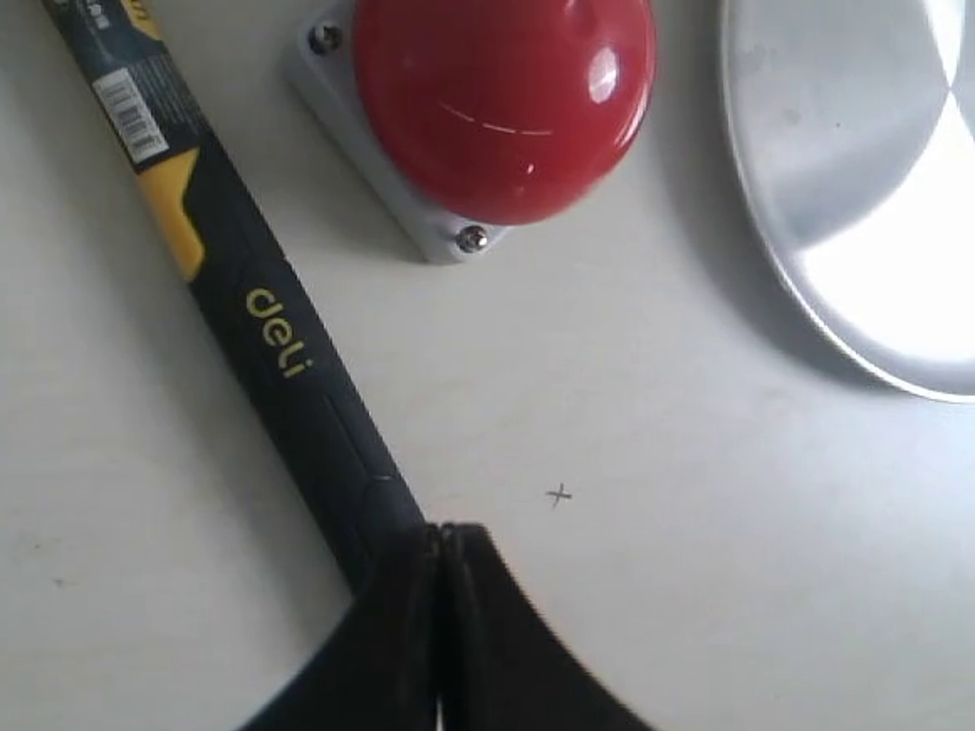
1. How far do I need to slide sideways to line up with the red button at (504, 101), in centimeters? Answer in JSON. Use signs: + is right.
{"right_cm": 1.6}
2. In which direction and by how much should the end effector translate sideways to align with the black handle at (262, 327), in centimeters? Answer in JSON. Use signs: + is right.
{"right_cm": -5.0}
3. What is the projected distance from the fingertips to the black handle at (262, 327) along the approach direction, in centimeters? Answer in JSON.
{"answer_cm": 12.1}
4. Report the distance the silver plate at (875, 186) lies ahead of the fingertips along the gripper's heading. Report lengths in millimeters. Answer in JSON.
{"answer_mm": 238}
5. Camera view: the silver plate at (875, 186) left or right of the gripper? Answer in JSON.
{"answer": "right"}
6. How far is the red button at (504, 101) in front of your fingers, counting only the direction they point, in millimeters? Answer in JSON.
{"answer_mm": 121}
